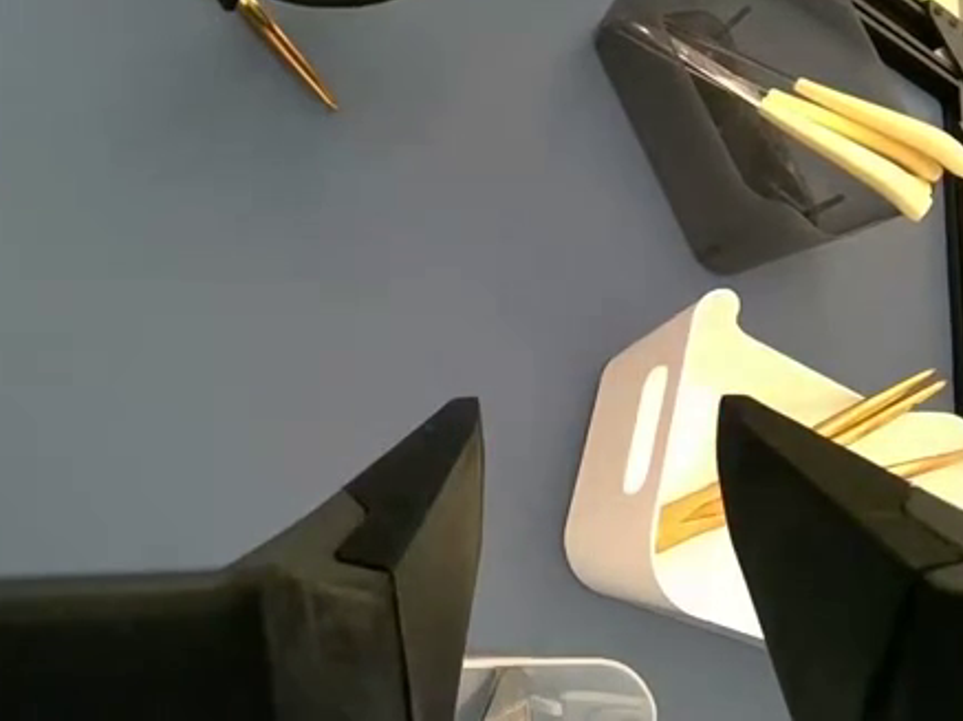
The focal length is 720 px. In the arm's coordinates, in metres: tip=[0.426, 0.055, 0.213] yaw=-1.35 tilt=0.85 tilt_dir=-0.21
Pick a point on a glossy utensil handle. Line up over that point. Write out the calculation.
Glossy utensil handle: at (906, 190)
Where the gripper would land: (324, 549)
Gap right in the picture ≈ 0.276 m
Gap up in the picture ≈ 0.193 m
Picture right, in the arm's axes = (cos(yaw), sin(yaw)) = (cos(-1.35), sin(-1.35)) = (0.219, -0.976)
Picture up, in the arm's axes = (-sin(yaw), cos(yaw)) = (0.976, 0.219)
Move = gap right × picture right + gap up × picture up = 0.276 × (0.219, -0.976) + 0.193 × (0.976, 0.219) = (0.249, -0.227) m
Target = tip + move = (0.426, 0.055) + (0.249, -0.227) = (0.675, -0.172) m
Length of the move = √(0.249² + (-0.227)²) = 0.337 m
Lined up before moving (within 0.02 m)? 0.337 ≥ 0.02, so no
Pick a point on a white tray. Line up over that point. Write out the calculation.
White tray: at (646, 380)
Where the gripper would land: (324, 549)
Gap right in the picture ≈ 0.126 m
Gap up in the picture ≈ 0.075 m
Picture right, in the arm's axes = (cos(yaw), sin(yaw)) = (cos(-1.35), sin(-1.35)) = (0.219, -0.976)
Picture up, in the arm's axes = (-sin(yaw), cos(yaw)) = (0.976, 0.219)
Move = gap right × picture right + gap up × picture up = 0.126 × (0.219, -0.976) + 0.075 × (0.976, 0.219) = (0.101, -0.107) m
Target = tip + move = (0.426, 0.055) + (0.101, -0.107) = (0.527, -0.052) m
Length of the move = √(0.101² + (-0.107)²) = 0.147 m
Lined up before moving (within 0.02 m)? 0.147 ≥ 0.02, so no
